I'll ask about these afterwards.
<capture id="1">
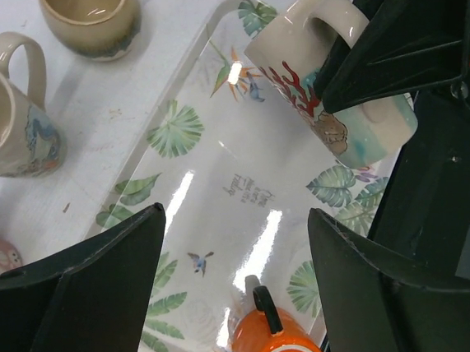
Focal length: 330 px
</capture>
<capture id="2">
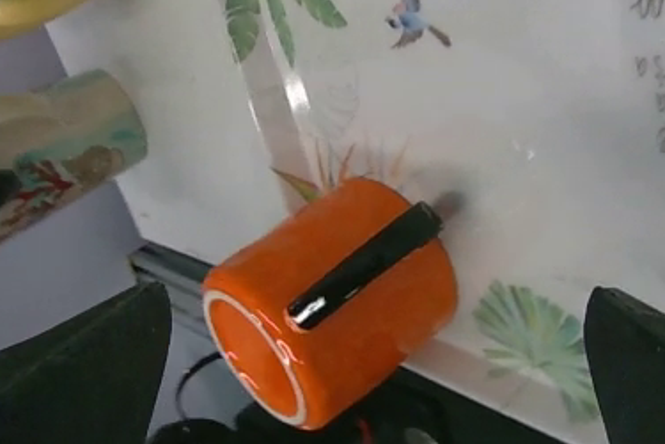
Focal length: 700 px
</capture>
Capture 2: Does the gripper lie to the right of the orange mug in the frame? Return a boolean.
True

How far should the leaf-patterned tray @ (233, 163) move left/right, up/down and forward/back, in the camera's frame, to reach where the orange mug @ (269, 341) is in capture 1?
1.5 inches to the right, 7.0 inches down, 3.8 inches back.

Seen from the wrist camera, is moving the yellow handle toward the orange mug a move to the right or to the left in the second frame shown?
Right.

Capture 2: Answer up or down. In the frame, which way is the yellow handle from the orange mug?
Up.

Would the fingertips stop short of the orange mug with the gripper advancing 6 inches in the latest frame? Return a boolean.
False

